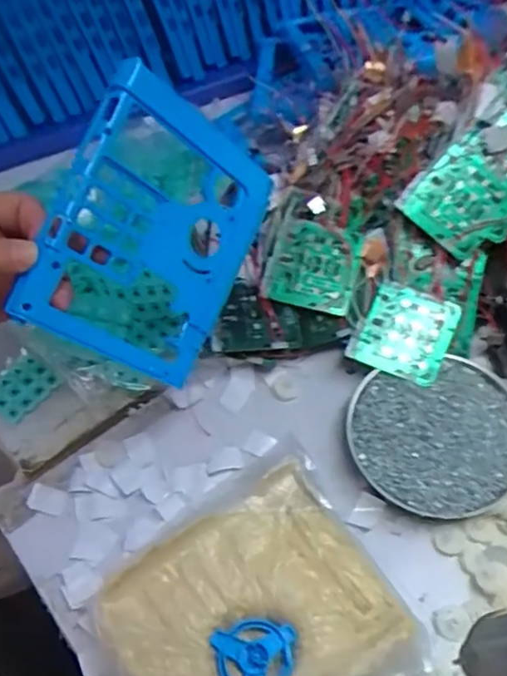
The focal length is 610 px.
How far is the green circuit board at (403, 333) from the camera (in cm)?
49.8
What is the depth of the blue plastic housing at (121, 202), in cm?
39.6
